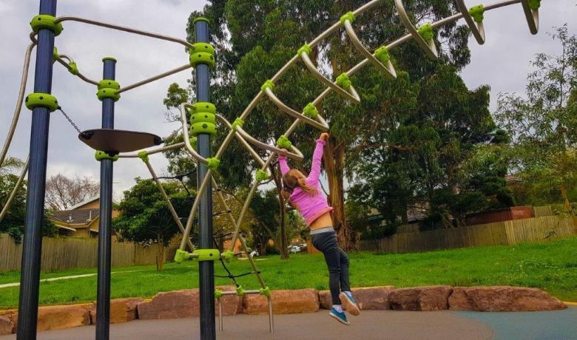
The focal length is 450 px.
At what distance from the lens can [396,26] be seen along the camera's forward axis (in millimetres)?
14156

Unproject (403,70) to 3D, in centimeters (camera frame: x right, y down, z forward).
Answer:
(362, -313, 1409)

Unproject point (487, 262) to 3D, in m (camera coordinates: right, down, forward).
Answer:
(3.76, 1.76, 8.48)

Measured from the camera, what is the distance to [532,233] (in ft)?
54.5

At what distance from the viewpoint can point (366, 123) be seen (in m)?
14.4

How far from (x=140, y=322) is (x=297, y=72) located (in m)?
9.39

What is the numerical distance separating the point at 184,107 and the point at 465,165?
46.6ft

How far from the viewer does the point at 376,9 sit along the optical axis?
1445 centimetres

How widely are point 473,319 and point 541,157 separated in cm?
398

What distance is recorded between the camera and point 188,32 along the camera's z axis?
16.1m

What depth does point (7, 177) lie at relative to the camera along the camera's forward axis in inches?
689

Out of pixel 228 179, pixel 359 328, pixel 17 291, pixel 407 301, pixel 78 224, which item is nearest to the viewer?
pixel 359 328

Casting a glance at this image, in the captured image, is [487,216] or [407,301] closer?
[407,301]

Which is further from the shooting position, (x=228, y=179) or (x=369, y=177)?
(x=369, y=177)

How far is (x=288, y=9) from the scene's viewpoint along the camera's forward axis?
48.0ft

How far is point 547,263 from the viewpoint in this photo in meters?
7.19

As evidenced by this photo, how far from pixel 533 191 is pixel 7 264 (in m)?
19.7

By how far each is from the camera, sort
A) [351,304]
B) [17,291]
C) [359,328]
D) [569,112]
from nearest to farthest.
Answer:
[351,304] → [359,328] → [569,112] → [17,291]

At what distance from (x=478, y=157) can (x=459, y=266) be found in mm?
3897

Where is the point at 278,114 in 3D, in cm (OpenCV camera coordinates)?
(-30, -167, 1355)

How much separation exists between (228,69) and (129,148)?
13.9m

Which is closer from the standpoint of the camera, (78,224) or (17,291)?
(17,291)

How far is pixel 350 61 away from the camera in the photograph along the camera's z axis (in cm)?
1348
